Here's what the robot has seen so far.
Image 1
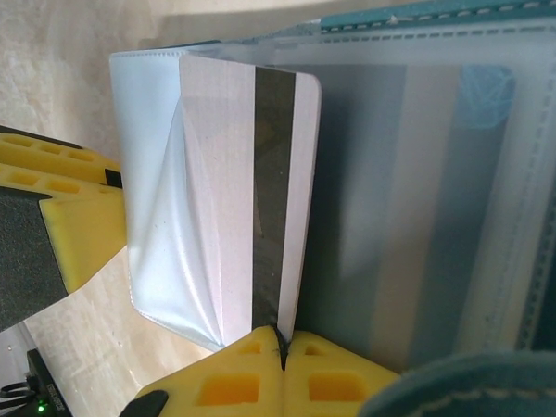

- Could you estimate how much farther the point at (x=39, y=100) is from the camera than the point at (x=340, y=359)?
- Roughly 191 millimeters.
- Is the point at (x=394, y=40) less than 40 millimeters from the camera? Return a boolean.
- False
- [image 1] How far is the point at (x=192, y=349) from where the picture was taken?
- Roughly 159 millimeters.
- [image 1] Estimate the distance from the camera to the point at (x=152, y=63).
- Roughly 111 millimeters.
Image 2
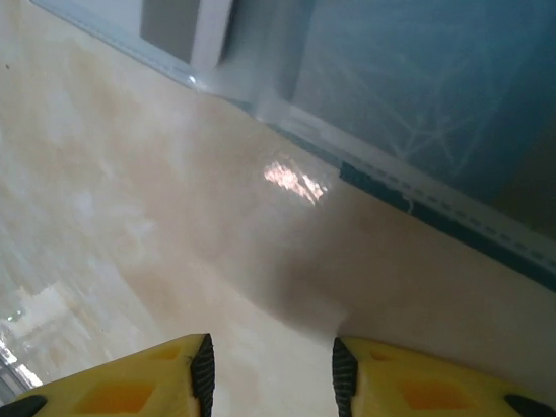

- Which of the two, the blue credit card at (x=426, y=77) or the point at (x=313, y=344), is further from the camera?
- The point at (x=313, y=344).
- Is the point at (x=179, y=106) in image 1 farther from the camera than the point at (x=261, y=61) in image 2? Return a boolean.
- True
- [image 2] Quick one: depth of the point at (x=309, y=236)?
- Roughly 85 millimeters.
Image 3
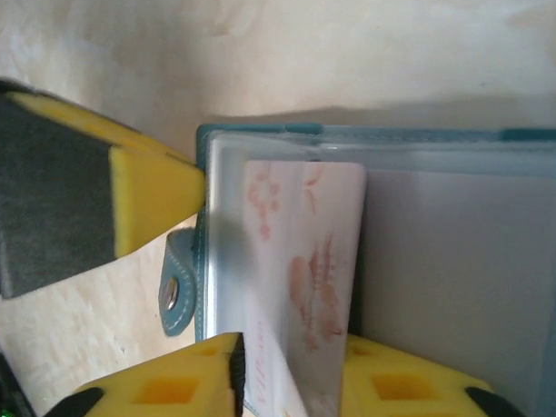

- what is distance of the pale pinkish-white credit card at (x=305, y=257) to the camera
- Roughly 82 millimeters.
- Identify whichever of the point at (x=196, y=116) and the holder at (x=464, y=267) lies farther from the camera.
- The point at (x=196, y=116).
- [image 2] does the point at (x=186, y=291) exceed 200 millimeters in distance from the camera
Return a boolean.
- False
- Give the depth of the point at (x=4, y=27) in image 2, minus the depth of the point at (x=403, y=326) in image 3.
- 39 millimeters.
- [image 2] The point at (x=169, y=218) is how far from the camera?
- Roughly 111 millimeters.
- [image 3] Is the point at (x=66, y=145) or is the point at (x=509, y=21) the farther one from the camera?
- The point at (x=66, y=145).
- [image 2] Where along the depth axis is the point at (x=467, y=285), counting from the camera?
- Roughly 69 millimeters.
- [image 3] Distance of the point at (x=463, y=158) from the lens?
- Roughly 81 millimeters.
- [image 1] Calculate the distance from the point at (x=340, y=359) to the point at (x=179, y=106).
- Roughly 79 millimeters.
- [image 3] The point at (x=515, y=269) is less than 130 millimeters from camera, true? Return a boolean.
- True
